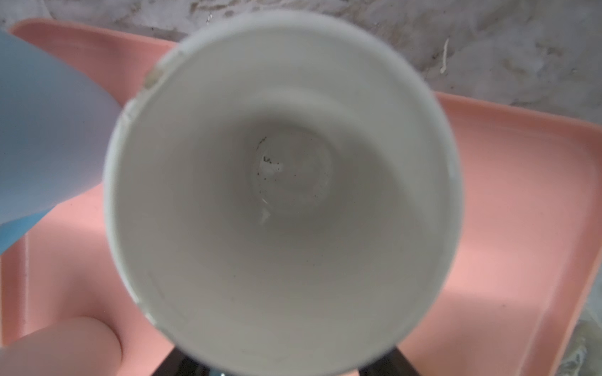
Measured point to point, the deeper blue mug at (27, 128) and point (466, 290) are 24.4 centimeters apart.
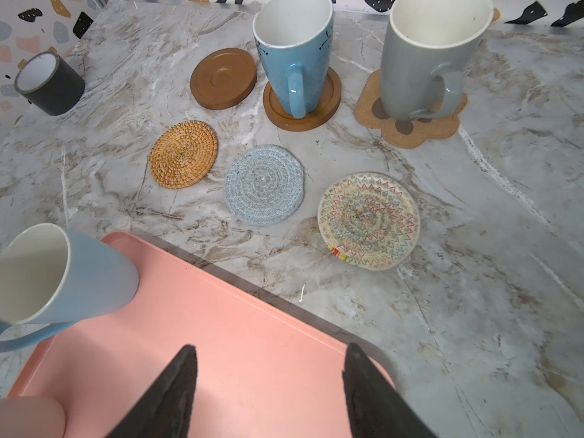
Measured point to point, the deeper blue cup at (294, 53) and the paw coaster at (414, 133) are 16.7 centimeters apart.
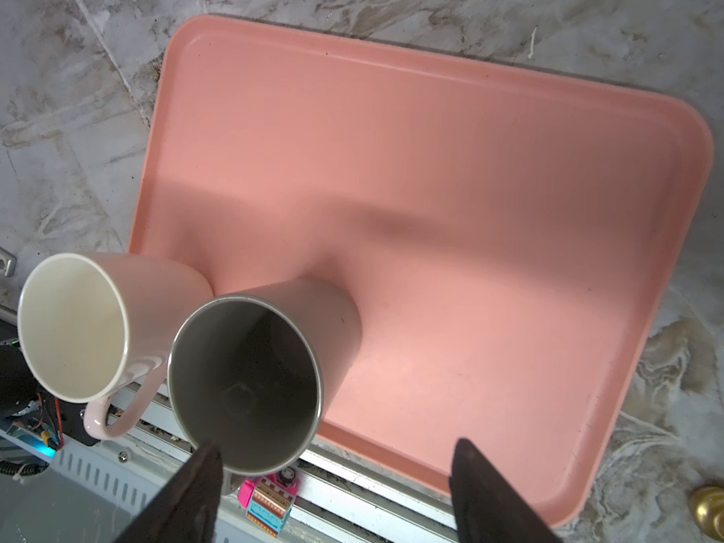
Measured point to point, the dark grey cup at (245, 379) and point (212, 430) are 4.6 centimeters apart.
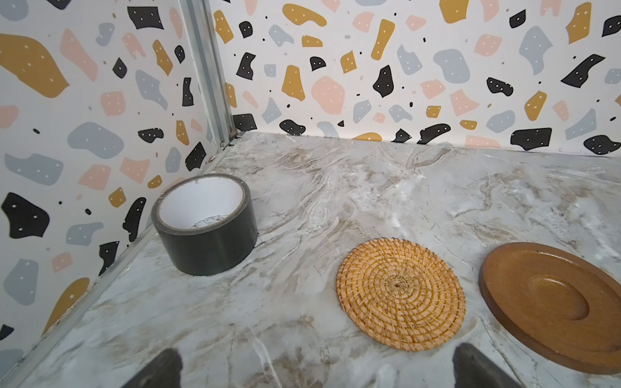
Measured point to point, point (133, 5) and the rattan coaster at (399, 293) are 43.3 centimeters apart.
